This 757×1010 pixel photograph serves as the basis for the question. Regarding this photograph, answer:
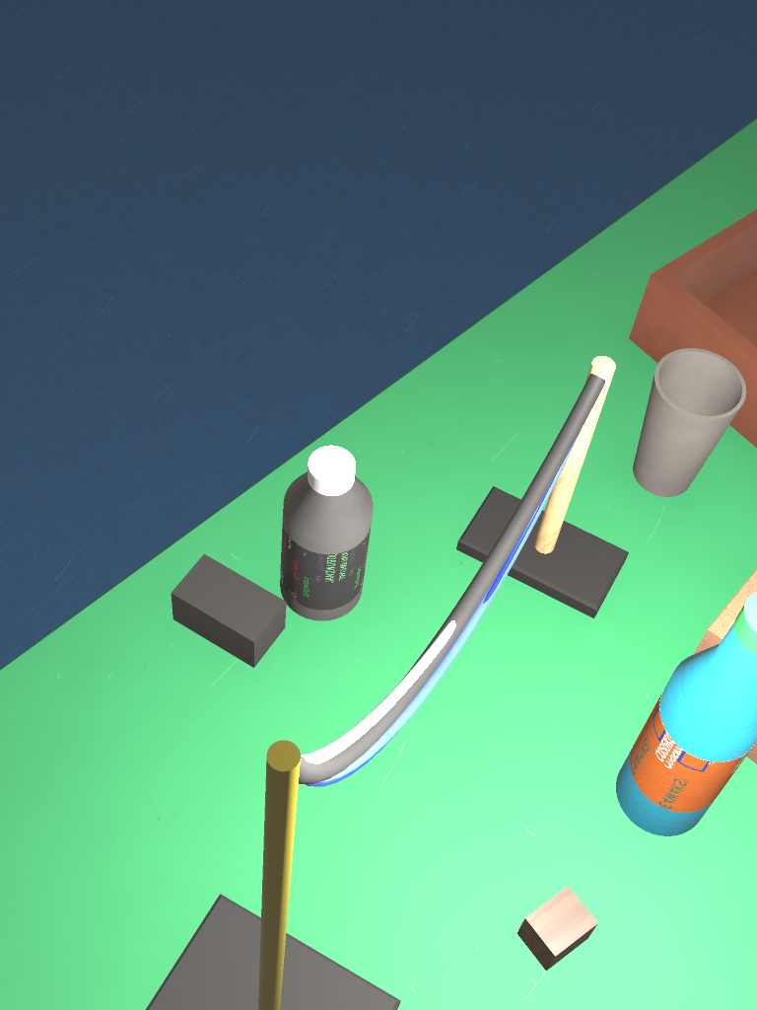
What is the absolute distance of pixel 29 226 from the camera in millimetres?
1997

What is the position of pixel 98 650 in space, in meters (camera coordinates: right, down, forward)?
(-0.190, 0.099, 0.920)

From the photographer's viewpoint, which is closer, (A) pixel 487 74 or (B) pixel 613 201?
(B) pixel 613 201

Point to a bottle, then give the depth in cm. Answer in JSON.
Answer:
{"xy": [325, 537], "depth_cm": 86.4}

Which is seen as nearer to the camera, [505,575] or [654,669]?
[505,575]

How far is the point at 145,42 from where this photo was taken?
2263mm

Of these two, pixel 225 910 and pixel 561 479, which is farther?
pixel 561 479

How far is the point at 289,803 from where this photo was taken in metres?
0.514

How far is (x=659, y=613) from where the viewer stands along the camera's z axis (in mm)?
974

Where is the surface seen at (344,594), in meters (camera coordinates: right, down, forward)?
(-0.023, 0.061, 0.925)

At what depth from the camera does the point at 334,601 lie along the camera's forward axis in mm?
927

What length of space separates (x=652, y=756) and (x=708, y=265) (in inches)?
18.08

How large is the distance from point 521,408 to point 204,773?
390 millimetres

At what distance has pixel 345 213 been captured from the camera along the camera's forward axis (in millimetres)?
2067

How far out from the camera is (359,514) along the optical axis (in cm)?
86.8

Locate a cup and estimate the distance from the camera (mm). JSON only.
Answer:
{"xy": [679, 431], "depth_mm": 960}

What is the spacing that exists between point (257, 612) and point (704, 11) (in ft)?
6.339

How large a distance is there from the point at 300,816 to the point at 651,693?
0.258 m

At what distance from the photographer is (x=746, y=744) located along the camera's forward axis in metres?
0.768
